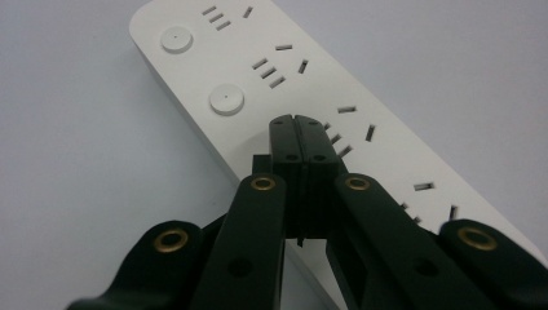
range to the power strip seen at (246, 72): 0.123 m
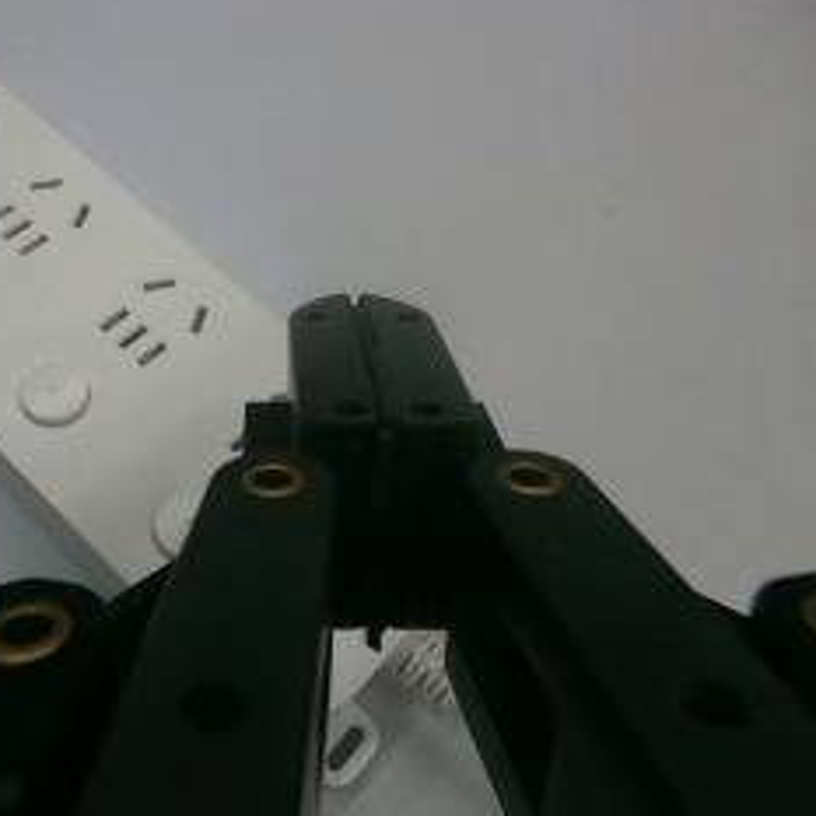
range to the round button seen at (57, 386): 0.164 m
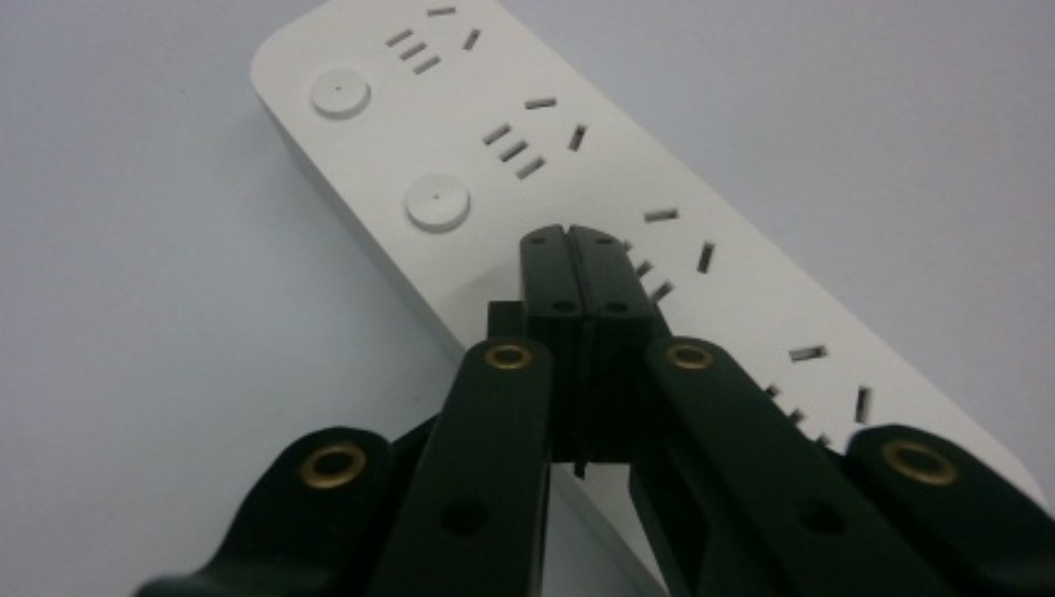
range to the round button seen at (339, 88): 0.133 m
